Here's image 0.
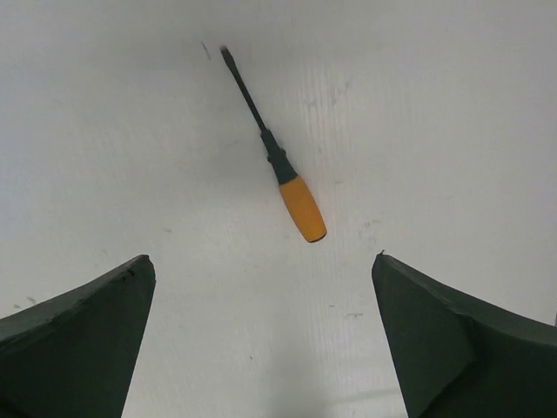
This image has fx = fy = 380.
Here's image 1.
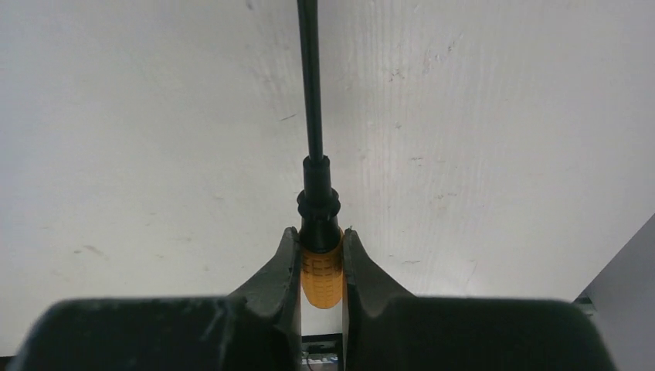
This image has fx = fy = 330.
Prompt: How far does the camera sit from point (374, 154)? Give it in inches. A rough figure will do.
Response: It's 9 inches away.

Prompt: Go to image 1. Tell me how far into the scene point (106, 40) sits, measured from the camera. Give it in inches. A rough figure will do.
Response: Roughly 7 inches from the viewpoint.

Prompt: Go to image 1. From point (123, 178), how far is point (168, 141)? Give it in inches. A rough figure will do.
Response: The distance is about 2 inches.

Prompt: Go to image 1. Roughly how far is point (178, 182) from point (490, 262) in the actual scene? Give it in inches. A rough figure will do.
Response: Roughly 12 inches in a straight line.

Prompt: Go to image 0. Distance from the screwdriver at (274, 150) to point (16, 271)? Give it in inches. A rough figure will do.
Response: I get 10 inches.

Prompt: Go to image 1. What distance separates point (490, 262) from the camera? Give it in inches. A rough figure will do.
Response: Looks like 13 inches.

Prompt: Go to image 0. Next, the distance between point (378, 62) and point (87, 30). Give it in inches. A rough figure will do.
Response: Somewhere around 8 inches.

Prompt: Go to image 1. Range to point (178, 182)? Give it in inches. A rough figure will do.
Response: About 10 inches from the camera.

